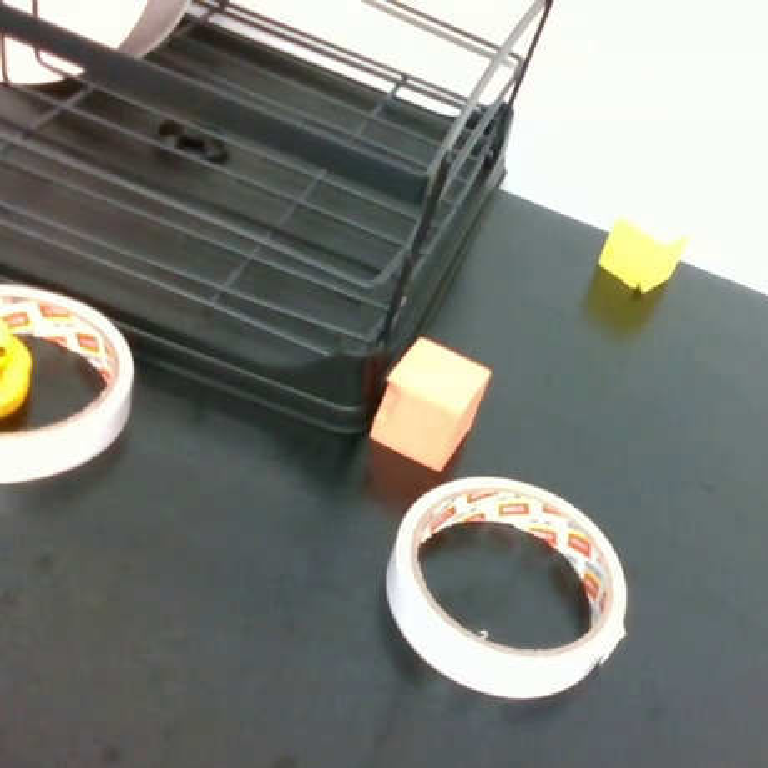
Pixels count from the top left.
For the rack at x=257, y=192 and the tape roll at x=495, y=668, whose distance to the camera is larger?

It would be the rack.

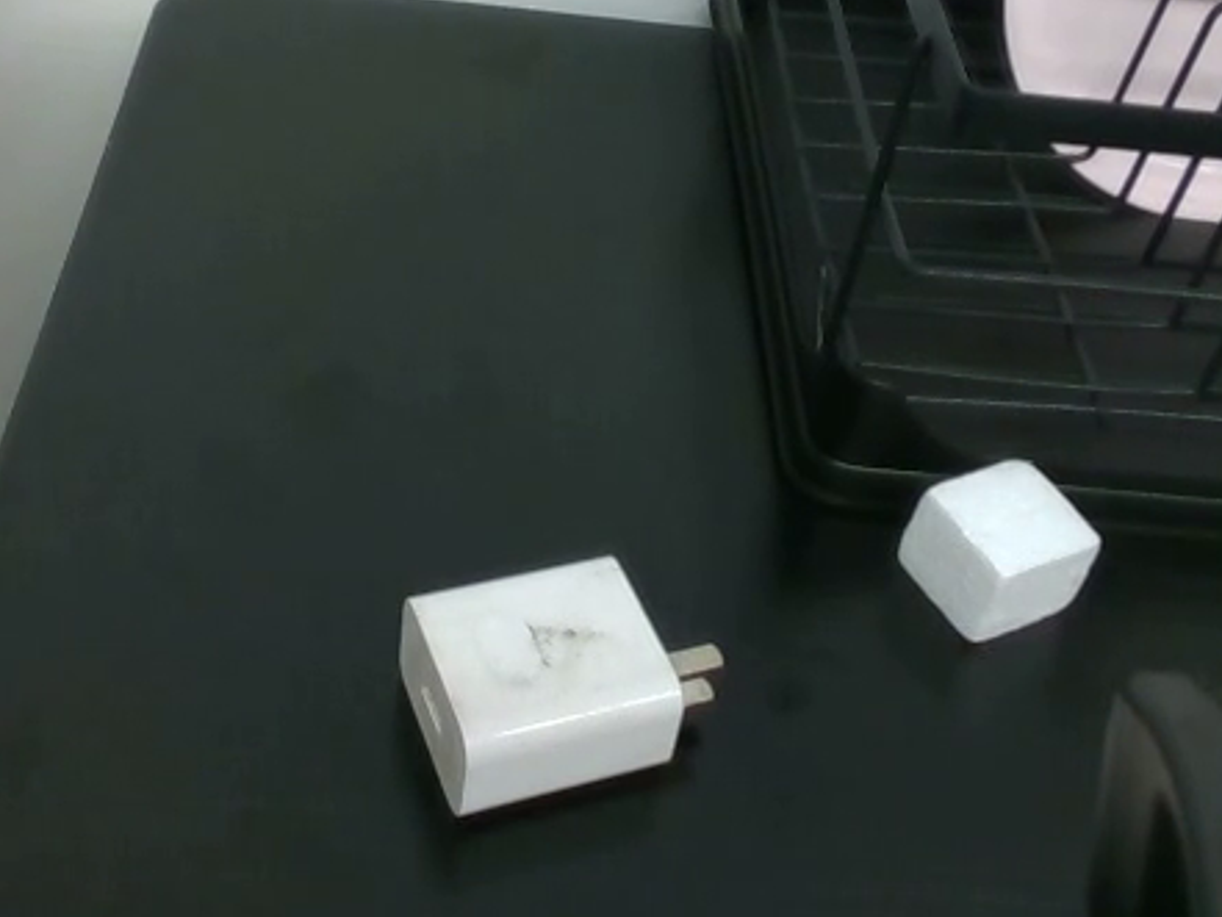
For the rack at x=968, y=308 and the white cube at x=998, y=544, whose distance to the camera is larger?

It would be the rack.

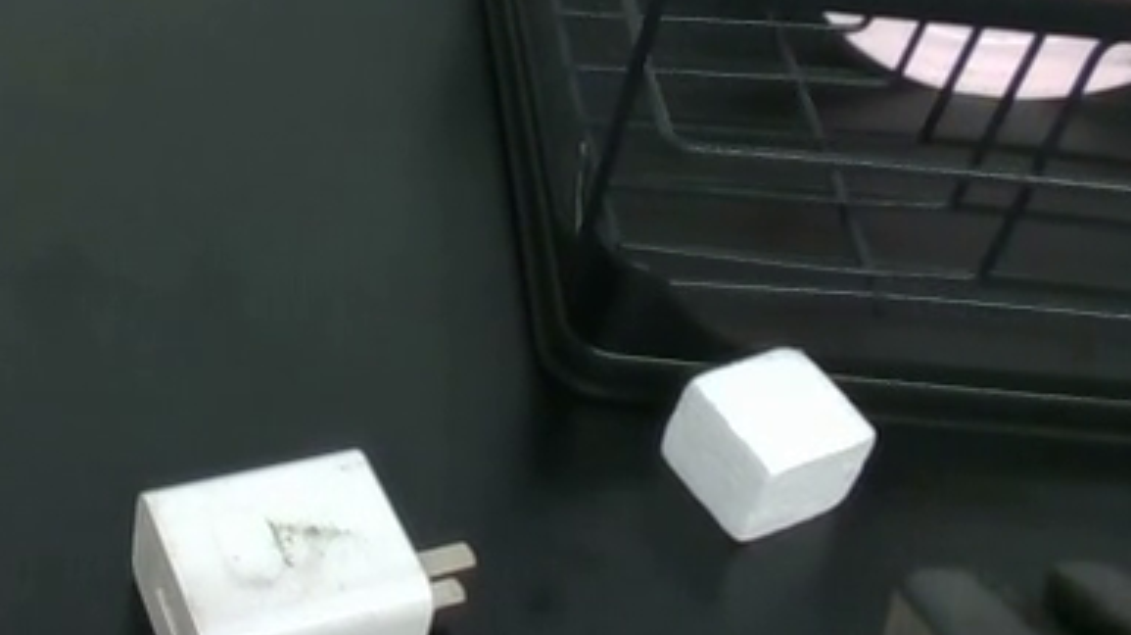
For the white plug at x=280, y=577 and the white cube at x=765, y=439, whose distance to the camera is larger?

It would be the white cube.

